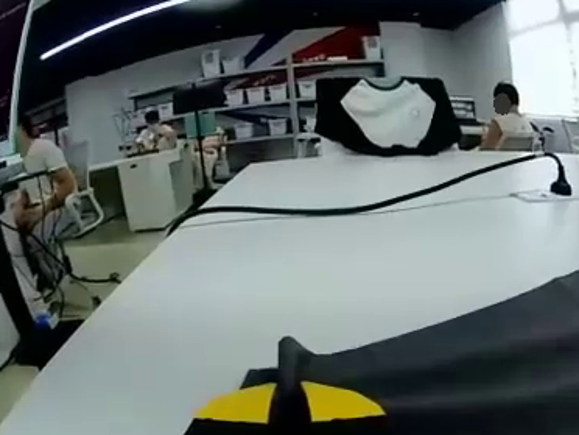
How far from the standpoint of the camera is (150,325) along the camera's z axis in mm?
174

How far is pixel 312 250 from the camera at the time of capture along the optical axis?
264 millimetres

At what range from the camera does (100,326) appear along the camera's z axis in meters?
0.174

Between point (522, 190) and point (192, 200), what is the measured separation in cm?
371.3

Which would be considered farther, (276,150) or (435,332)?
(276,150)

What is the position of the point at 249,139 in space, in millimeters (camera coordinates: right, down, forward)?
(-611, -1205, 4940)

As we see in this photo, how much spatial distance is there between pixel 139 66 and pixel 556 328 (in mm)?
6039

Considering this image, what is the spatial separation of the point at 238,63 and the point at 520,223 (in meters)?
5.241

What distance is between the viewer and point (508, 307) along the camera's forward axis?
0.147 meters

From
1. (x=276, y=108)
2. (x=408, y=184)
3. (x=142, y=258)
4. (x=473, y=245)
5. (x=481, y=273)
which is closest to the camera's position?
(x=481, y=273)

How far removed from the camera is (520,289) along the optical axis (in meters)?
0.163

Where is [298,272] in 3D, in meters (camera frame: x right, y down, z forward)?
(0.006, 0.038, 0.227)

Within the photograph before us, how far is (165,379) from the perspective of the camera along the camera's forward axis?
12.8cm

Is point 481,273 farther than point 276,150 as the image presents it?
No

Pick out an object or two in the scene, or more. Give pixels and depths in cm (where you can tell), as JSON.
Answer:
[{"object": "white table", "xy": [298, 259], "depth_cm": 24.8}, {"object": "dark grey sleeve", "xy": [515, 353], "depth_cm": 11.3}, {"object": "black cable", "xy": [407, 194]}]

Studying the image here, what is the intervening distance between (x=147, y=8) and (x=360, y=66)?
314.5cm

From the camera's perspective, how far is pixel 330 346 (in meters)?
0.144

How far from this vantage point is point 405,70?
449.4 cm
